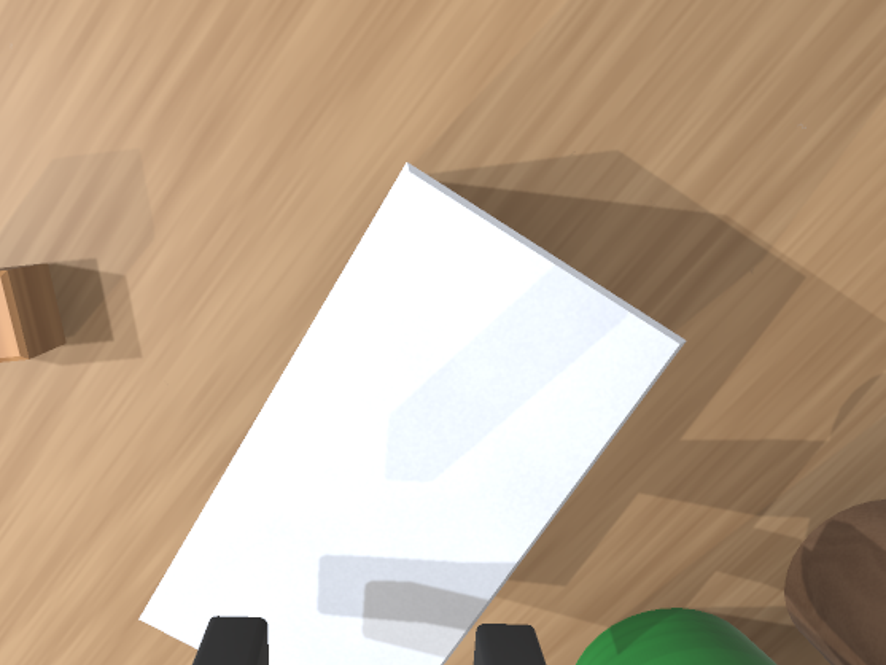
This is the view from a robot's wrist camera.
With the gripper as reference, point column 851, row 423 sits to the right.
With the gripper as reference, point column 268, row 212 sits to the left.
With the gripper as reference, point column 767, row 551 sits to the right.
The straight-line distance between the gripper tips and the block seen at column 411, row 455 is 1.2 in.
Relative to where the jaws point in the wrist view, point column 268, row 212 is 2.4 in up.
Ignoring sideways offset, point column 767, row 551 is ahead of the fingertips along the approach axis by 3.2 in.
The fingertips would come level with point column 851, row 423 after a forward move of 3.3 in.
